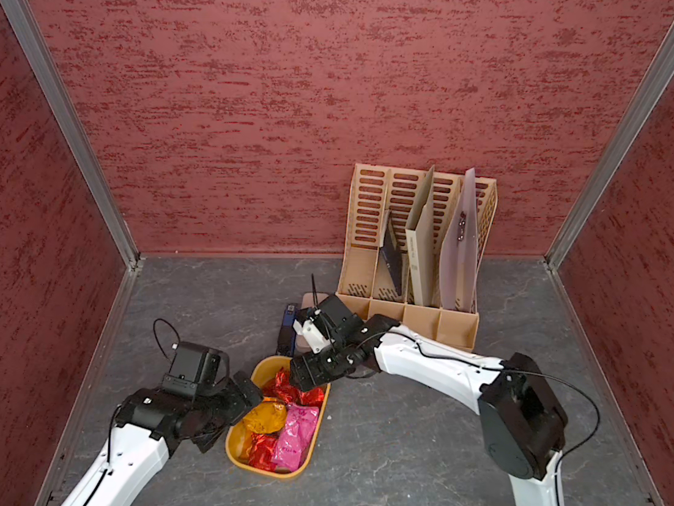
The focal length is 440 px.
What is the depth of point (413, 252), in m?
0.904
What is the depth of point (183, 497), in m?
0.834
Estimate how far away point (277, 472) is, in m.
0.807
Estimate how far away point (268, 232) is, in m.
1.208
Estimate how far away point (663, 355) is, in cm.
87.9
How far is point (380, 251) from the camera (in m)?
1.051
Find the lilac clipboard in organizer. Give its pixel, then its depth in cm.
(459, 256), 119.2 cm
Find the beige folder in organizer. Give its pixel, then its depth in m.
(419, 229), 0.866 m
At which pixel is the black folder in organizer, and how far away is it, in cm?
(394, 256), 103.9 cm
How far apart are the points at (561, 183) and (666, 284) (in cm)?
35.1
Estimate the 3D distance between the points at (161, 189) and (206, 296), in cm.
28.9
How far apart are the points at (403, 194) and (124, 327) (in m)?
0.768
